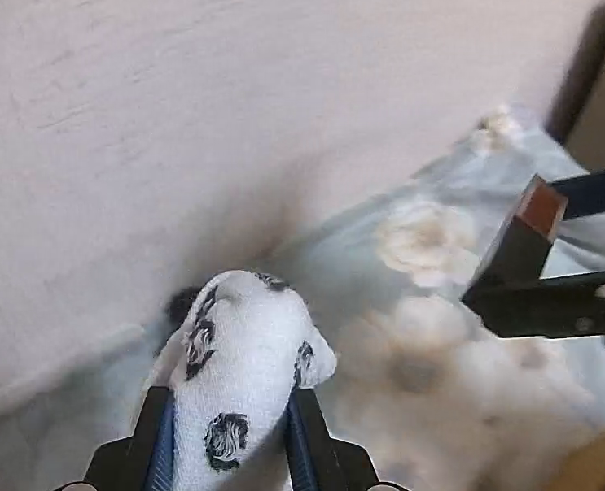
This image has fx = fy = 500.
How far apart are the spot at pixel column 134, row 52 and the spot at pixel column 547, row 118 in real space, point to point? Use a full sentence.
The real-world distance between the spot at pixel column 134, row 52 and the spot at pixel column 547, row 118 is approximately 540 mm.
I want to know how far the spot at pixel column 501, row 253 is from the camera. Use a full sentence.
Along the camera's viewing axis, the spot at pixel column 501, row 253 is 192 mm out.
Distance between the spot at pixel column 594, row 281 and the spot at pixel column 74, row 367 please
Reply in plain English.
Straight-line distance, the spot at pixel column 594, row 281 to the spot at pixel column 74, row 367: 306 mm.
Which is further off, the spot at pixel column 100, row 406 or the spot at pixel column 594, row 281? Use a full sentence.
In this photo, of the spot at pixel column 100, row 406 and the spot at pixel column 594, row 281, the more distant one is the spot at pixel column 100, row 406.
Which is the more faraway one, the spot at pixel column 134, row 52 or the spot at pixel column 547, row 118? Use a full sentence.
Between the spot at pixel column 134, row 52 and the spot at pixel column 547, row 118, the more distant from the lens is the spot at pixel column 547, row 118.
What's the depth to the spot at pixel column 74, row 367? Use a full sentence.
By my estimate, the spot at pixel column 74, row 367 is 305 mm from the camera.
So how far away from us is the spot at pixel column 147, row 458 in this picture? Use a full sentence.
The spot at pixel column 147, row 458 is at a depth of 86 mm.
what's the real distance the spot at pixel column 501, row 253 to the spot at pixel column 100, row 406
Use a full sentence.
Taking depth into account, the spot at pixel column 501, row 253 and the spot at pixel column 100, row 406 are 258 mm apart.
